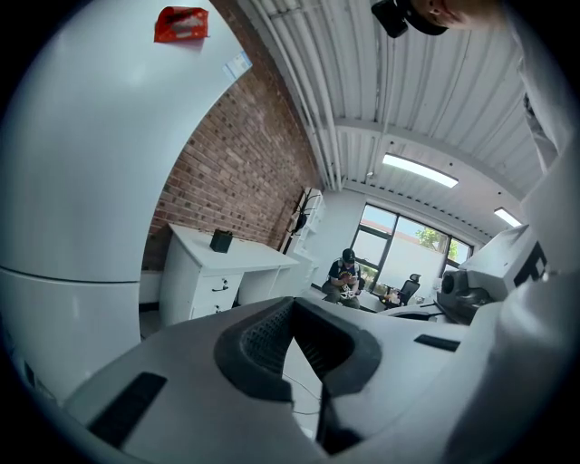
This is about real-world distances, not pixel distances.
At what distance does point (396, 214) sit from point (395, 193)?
1.974 feet

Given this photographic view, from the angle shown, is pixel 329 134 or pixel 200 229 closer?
pixel 200 229

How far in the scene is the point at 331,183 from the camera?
3301 mm

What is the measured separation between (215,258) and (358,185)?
3677mm

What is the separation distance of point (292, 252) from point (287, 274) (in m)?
0.736

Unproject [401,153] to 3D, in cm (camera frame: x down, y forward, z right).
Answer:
(-130.5, 177.4, 184.8)

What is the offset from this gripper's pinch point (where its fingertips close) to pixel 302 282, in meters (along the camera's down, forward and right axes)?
(0.804, 2.066, 0.150)

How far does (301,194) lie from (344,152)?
4.145 feet

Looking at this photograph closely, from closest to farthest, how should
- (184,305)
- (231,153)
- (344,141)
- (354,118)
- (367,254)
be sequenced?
(184,305) → (231,153) → (354,118) → (344,141) → (367,254)

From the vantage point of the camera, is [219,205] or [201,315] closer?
[201,315]

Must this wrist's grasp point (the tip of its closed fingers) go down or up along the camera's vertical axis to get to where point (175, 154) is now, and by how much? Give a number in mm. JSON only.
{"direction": "up", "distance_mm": 261}

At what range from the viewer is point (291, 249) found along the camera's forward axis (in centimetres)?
228.8

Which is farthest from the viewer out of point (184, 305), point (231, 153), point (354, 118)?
point (354, 118)

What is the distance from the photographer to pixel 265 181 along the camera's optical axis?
1539 millimetres

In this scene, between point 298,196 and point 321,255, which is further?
point 321,255

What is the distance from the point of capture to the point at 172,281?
0.668 meters

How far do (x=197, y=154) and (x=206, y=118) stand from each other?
272 mm

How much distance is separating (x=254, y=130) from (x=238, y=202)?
0.718 metres

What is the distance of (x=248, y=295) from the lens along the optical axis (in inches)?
54.39

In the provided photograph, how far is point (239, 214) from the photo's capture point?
1379mm

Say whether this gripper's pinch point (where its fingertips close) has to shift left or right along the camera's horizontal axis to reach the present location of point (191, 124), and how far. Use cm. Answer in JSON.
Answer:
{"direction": "left", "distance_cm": 29.2}

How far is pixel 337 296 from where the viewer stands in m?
1.615

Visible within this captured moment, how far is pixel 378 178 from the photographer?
2782 mm

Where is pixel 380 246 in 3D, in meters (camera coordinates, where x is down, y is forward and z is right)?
(0.431, 3.220, 2.287)

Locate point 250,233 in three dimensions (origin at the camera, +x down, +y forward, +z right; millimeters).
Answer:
(35, 1640, -517)

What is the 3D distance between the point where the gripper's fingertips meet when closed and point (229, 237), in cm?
78.2

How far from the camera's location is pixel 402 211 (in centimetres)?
295.2
